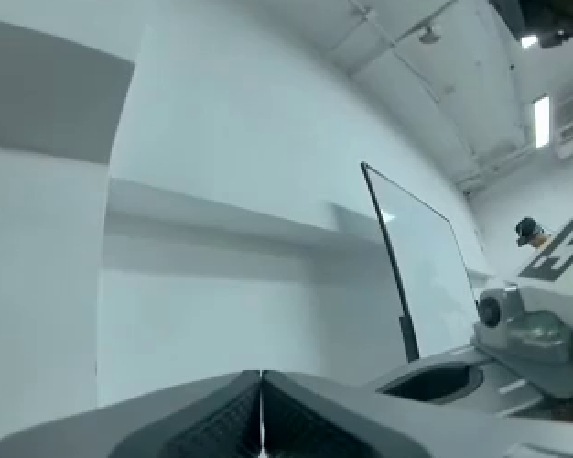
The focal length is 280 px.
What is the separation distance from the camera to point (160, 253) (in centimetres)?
66.6

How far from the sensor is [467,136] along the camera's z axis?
357.3 centimetres

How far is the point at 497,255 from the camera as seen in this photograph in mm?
4320

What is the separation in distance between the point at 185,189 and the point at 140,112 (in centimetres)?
23.6

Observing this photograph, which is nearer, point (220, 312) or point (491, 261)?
point (220, 312)

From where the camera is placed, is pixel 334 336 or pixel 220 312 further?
pixel 334 336

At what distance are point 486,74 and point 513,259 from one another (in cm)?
313.4

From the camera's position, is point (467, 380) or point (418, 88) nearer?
point (467, 380)

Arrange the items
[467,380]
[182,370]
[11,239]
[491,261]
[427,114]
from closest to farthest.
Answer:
[467,380], [11,239], [182,370], [427,114], [491,261]

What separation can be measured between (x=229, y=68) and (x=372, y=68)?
5.879 feet

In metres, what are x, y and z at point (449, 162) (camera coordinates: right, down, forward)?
(2.395, -0.979, 3.761)

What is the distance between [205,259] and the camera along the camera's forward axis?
29.78 inches

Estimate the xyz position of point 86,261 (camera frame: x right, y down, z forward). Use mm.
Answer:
(-327, 52, 387)

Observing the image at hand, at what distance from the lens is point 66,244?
37.2 centimetres

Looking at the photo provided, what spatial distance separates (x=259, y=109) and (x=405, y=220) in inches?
29.95

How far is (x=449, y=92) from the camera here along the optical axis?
283.7 centimetres

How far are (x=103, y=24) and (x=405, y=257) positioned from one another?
1115mm

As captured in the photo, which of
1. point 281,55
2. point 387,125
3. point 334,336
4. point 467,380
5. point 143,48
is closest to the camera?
point 467,380

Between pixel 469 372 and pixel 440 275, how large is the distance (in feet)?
4.32

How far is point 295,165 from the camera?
1009 millimetres

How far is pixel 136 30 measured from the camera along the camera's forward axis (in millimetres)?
454

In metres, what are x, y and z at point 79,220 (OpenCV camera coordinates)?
(-0.353, -0.016, 0.400)

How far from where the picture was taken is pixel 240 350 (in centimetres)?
72.3
